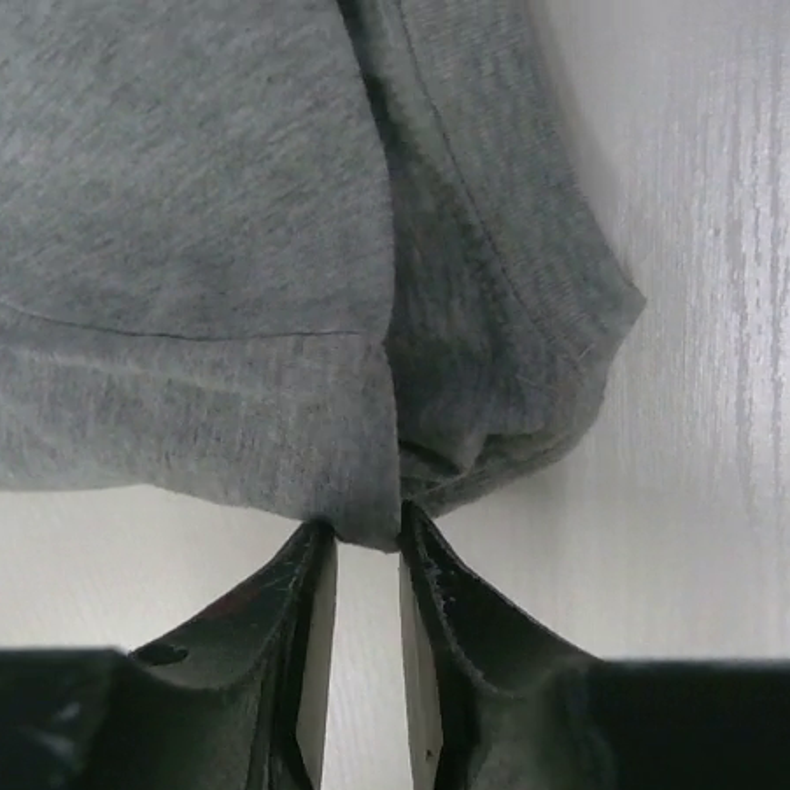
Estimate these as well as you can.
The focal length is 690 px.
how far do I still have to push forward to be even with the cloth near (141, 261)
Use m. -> 0.033
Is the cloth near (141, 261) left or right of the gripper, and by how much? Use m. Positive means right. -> -0.045
